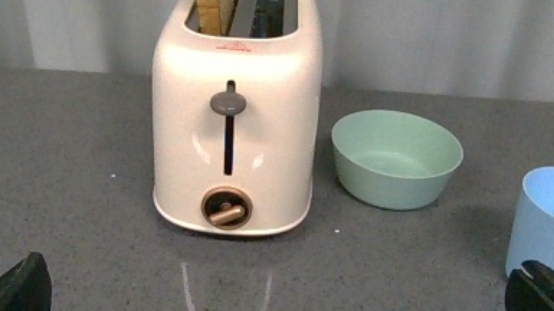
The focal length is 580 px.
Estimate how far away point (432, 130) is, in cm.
56.7
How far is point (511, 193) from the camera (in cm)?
54.8
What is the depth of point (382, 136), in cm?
59.1
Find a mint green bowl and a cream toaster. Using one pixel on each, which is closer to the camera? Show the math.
Mint green bowl: pixel (396, 157), depth ≈ 58.7 cm
Cream toaster: pixel (233, 114), depth ≈ 38.1 cm
Depths: 38.1 < 58.7
Answer: cream toaster
